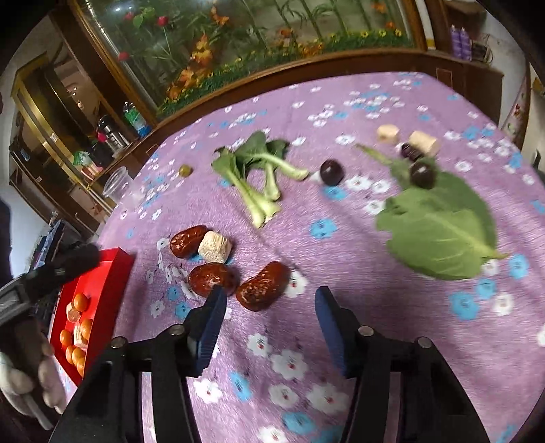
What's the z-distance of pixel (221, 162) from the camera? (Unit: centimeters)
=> Around 29.0 centimeters.
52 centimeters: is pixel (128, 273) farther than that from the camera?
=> No
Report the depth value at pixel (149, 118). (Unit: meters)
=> 1.121 meters, roughly.
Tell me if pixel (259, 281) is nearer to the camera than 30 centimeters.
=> Yes
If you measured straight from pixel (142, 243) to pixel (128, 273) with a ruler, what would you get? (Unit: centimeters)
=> I get 5.6 centimeters.
